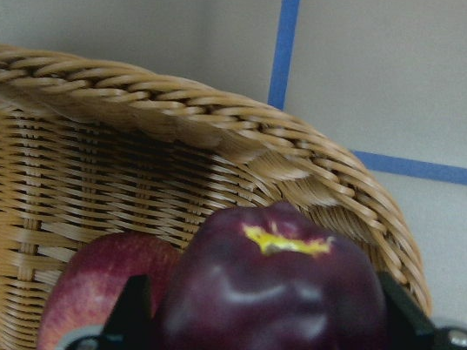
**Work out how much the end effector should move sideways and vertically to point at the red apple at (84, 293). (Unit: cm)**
Left 7.8 cm, down 1.6 cm.

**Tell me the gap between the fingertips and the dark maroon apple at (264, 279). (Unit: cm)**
Approximately 3.9 cm.

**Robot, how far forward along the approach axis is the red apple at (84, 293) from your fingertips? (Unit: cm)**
Approximately 2.5 cm.

